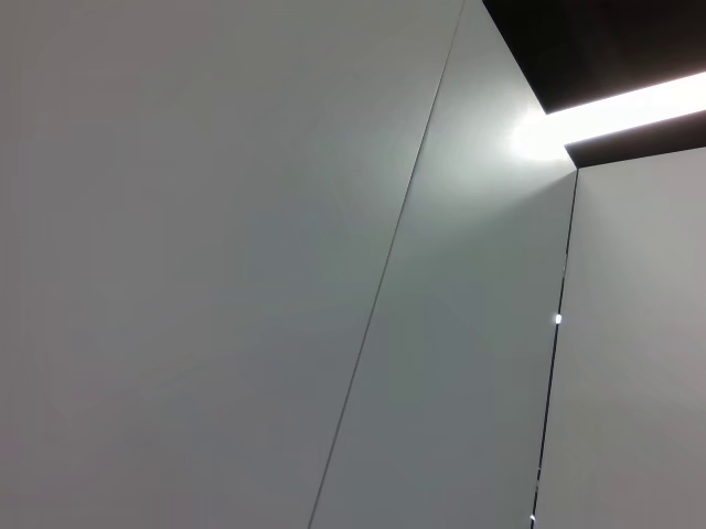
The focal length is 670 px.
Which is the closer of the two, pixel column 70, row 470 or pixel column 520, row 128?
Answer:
Pixel column 70, row 470.
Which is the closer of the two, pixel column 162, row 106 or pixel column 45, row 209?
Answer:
Pixel column 45, row 209.
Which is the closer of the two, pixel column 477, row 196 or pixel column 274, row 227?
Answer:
Pixel column 274, row 227.
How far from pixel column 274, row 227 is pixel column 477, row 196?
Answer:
36.2 cm.
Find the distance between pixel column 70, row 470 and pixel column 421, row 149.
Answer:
48.6 cm.
